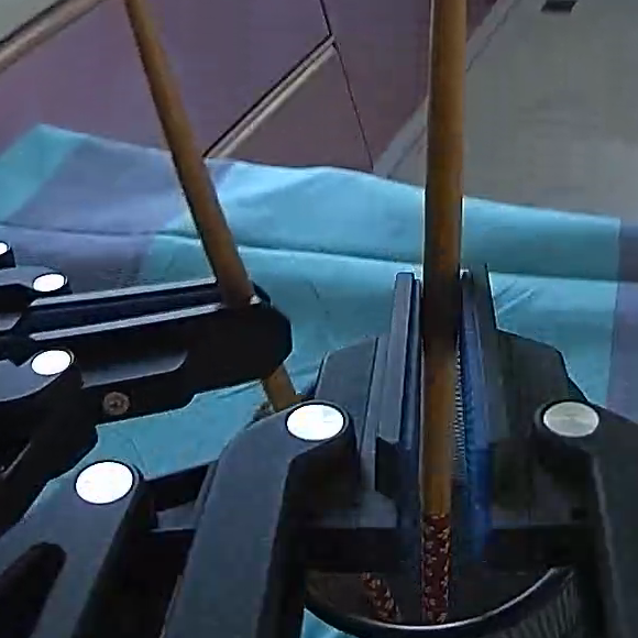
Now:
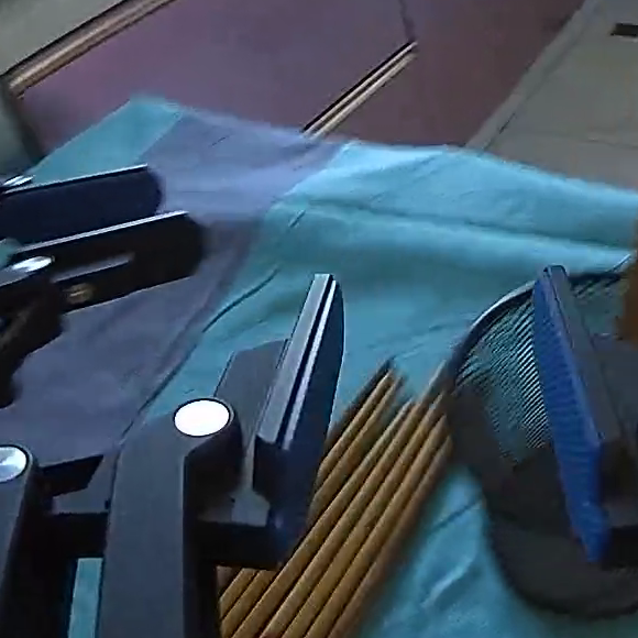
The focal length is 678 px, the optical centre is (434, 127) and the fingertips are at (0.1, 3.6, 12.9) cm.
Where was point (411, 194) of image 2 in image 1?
[293, 219]
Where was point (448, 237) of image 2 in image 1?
[326, 264]
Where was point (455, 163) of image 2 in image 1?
[341, 183]
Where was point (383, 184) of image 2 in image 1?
[267, 209]
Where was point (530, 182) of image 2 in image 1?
[416, 201]
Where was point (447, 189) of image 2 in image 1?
[329, 213]
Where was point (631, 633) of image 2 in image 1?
out of view
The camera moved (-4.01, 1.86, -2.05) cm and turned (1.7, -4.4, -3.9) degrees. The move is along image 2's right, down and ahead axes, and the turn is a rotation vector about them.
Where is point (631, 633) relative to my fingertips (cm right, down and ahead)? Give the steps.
In image 1: out of view, so can't triangulate
Estimated depth ≈ 17.3 cm
Right of the camera ≈ 6.6 cm
Down from the camera ≈ 17.0 cm
Offset = (right, down, depth) − fingertips = (6.6, 17.0, 17.3) − (0.1, 3.6, 12.9) = (6.5, 13.4, 4.4) cm
If I closed now, would that point be between the fingertips? no
